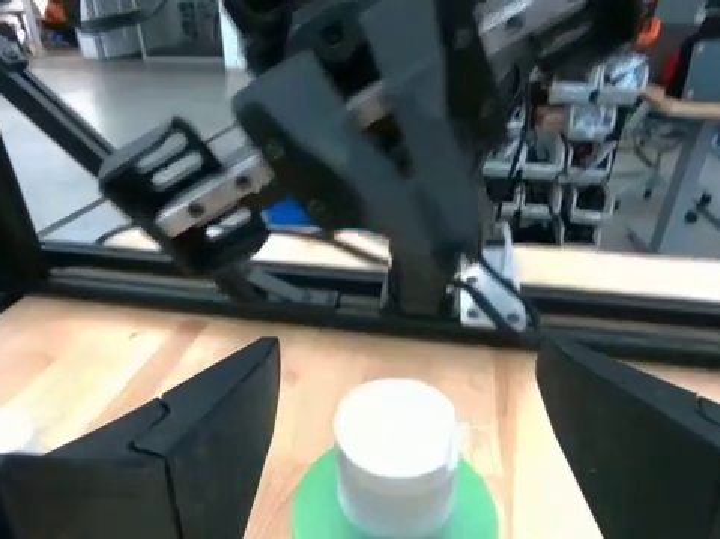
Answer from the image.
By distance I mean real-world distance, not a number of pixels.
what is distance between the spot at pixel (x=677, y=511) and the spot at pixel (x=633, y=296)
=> 38.3 cm
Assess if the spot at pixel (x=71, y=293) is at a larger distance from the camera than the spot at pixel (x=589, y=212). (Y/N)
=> N
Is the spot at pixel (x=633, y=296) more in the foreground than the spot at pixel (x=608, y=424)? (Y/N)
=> N
